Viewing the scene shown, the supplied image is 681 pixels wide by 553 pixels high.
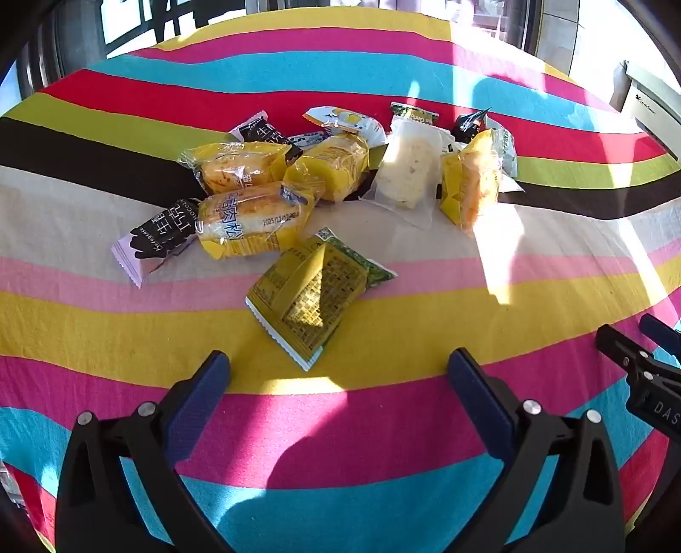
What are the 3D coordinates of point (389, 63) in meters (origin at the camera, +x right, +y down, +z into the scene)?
(0.057, -0.250, 0.221)

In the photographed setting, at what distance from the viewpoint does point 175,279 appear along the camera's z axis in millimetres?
145

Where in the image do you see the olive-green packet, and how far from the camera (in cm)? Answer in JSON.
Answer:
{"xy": [317, 294], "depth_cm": 12.2}

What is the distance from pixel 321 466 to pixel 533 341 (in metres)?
0.130

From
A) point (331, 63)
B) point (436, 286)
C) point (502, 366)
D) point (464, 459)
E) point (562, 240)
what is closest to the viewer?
point (464, 459)

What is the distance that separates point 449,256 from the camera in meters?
0.156

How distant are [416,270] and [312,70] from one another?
0.247m

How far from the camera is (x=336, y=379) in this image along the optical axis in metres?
0.112

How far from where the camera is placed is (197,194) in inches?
7.07

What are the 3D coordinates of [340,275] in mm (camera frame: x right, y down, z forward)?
(0, -2, 124)

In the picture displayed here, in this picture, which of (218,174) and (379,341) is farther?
(218,174)

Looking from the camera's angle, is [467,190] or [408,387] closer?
[408,387]

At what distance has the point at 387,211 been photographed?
0.181 m

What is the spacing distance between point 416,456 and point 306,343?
7.2 centimetres

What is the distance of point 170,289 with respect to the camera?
0.140 meters

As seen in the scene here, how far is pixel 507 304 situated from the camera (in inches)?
5.27

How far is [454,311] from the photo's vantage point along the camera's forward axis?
0.133 m

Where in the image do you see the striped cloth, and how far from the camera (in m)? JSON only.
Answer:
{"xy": [383, 336], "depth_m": 0.125}

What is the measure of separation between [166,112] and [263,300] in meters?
0.209
